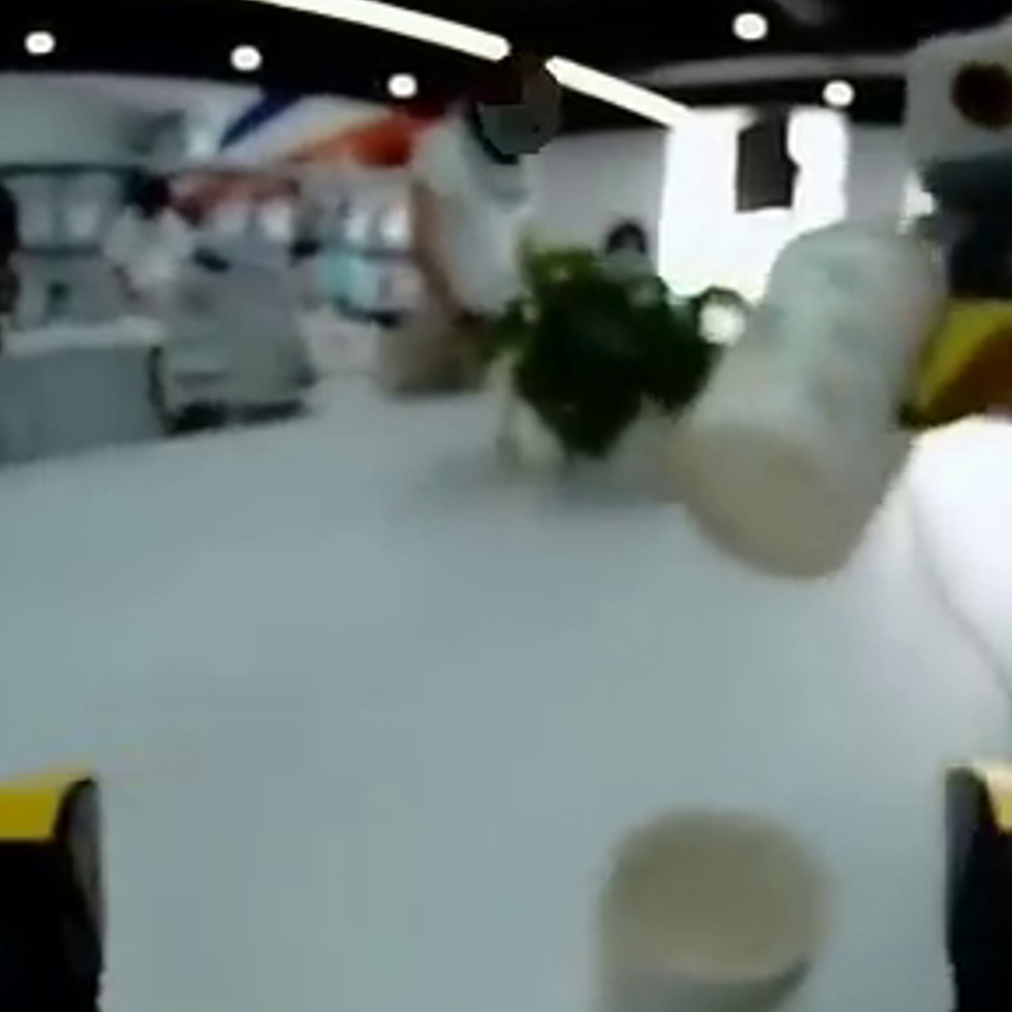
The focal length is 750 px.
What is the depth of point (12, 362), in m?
0.950
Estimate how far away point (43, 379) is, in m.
0.989
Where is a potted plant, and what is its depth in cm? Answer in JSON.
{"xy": [604, 348], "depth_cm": 86.2}
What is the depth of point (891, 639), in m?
0.571
